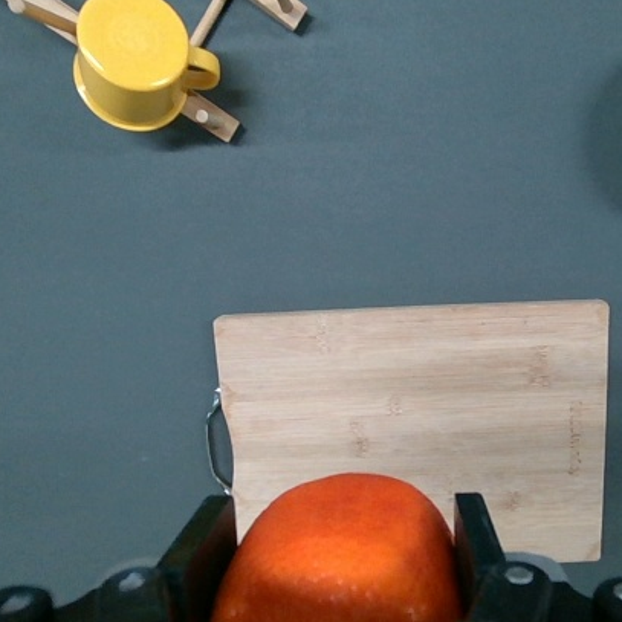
Question: Tell me the width of the yellow cup in the real world. Measure in centimeters.
Answer: The yellow cup: about 9.1cm.

Question: Which is nearest the camera out of the yellow cup and the wooden cutting board?
Answer: The yellow cup is closest.

Question: Give me the direct distance from the yellow cup at pixel [138, 64] to the wooden cutting board at pixel [480, 396]. Measure in centimeters.
Answer: About 35.5cm apart.

